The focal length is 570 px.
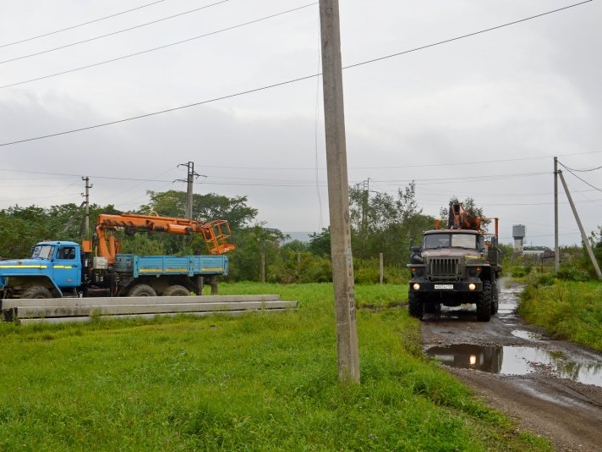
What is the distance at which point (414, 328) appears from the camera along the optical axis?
13.9m

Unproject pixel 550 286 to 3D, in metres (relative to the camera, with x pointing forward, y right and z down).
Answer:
(20.21, 8.82, 2.14)

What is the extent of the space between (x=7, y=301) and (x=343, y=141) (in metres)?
10.5

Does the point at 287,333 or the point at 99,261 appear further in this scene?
the point at 99,261

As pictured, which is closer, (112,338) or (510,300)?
(112,338)

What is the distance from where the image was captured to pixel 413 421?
539 centimetres

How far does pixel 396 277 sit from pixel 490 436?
30943 mm

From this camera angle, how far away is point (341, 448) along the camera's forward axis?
192 inches

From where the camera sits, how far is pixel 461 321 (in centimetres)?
1613

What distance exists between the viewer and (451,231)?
17.4 m

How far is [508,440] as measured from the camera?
5465 mm

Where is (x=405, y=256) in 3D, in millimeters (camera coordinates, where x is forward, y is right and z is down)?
(41861, 7667, 2267)

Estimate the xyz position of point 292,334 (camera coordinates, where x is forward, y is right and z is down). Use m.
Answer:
(11.48, -0.16, 2.19)

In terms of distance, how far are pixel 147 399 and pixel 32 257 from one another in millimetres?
13084

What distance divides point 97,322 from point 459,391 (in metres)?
9.94

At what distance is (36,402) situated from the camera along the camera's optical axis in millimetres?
6076

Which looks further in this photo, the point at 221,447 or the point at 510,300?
the point at 510,300

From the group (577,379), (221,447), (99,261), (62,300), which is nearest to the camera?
(221,447)

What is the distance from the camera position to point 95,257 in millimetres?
18282

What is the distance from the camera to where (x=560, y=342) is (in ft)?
40.4

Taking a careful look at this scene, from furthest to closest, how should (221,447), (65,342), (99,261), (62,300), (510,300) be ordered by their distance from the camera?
(510,300) > (99,261) > (62,300) > (65,342) > (221,447)

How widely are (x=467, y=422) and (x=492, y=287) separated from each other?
39.6 feet

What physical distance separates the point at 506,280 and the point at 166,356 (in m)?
39.2
